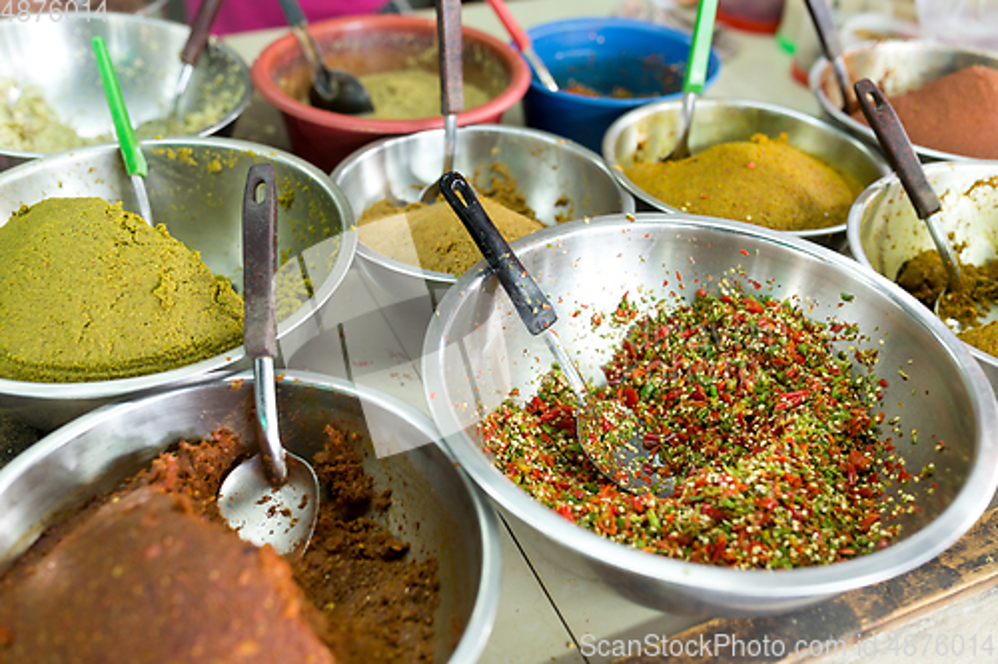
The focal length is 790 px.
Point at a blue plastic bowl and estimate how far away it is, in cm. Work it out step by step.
Location: (605, 72)
Endpoints: (523, 98), (715, 52)
Size in pixels = √((715 − 523)² + (98 − 52)²) = 197 px
Actual size ≈ 23.8 cm
Distance from the camera = focal length × actual size ÷ size in pixels = 790 × 23.8 ÷ 197 = 95.4 cm
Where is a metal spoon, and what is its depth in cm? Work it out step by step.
Location: (274, 471)
Endpoints: (254, 164), (278, 551)
Size in pixels = √((278 − 254)² + (551 − 164)²) = 388 px
Actual size ≈ 24.7 cm
Distance from the camera = focal length × actual size ÷ size in pixels = 790 × 24.7 ÷ 388 = 50.3 cm
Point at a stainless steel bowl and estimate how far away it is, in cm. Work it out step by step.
Location: (476, 158)
Endpoints: (348, 198), (607, 170)
Size in pixels = √((607 − 348)² + (198 − 170)²) = 261 px
Actual size ≈ 24.3 cm
Distance from the camera = focal length × actual size ÷ size in pixels = 790 × 24.3 ÷ 261 = 73.6 cm
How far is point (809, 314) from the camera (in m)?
0.576
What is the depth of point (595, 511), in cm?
48.2
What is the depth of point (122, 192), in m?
0.673
